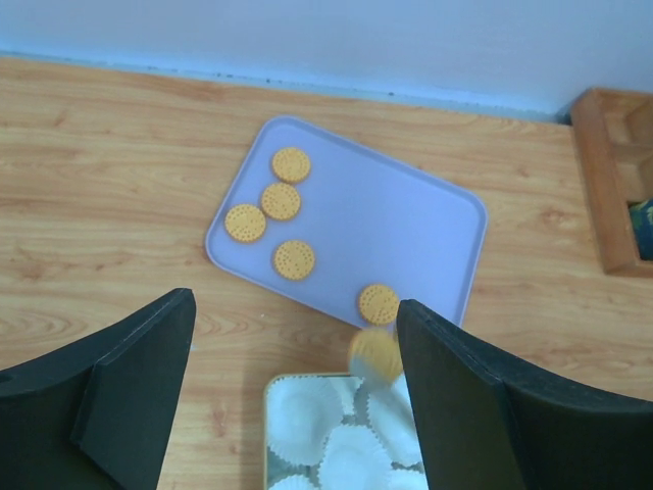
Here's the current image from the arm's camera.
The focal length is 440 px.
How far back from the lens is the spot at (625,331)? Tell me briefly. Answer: The range from the camera to the spot at (625,331) is 0.567 m.
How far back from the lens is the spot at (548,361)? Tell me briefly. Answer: The range from the camera to the spot at (548,361) is 0.533 m.
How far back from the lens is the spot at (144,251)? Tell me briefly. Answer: The range from the camera to the spot at (144,251) is 0.482 m.
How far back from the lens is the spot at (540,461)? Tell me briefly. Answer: The range from the camera to the spot at (540,461) is 0.064 m.
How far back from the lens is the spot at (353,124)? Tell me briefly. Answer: The range from the camera to the spot at (353,124) is 0.596 m.
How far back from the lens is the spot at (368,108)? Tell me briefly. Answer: The range from the camera to the spot at (368,108) is 0.610 m.
